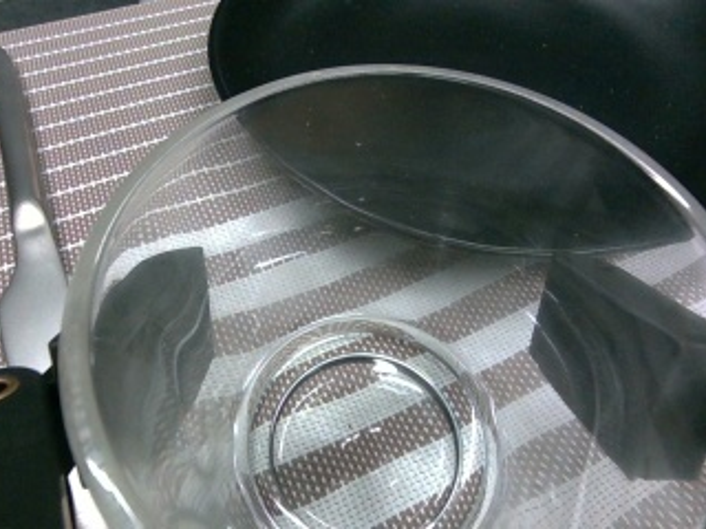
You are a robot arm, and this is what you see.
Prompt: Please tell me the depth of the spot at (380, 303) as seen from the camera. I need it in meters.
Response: Approximately 0.135 m.

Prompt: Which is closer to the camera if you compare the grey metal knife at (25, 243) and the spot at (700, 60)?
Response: The grey metal knife at (25, 243) sits closer.

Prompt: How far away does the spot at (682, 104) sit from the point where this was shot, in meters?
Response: Roughly 0.190 m.

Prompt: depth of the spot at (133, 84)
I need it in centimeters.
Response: About 19.5 cm.

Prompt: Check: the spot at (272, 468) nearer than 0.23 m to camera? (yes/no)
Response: Yes

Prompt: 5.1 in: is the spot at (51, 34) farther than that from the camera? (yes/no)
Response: Yes

